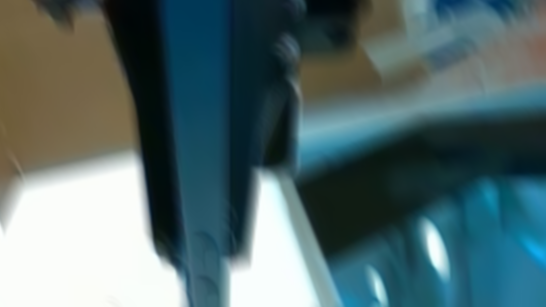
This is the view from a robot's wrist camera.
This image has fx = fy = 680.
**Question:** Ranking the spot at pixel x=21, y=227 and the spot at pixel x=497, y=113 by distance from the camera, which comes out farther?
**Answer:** The spot at pixel x=497, y=113

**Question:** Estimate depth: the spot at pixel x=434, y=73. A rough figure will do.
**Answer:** Approx. 911 mm

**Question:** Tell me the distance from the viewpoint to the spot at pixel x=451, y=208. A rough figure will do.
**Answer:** Approx. 773 mm

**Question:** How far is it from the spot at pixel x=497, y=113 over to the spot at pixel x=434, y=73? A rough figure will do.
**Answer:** Approx. 108 mm

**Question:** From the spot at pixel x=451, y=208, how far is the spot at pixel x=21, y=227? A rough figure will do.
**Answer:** Approx. 511 mm

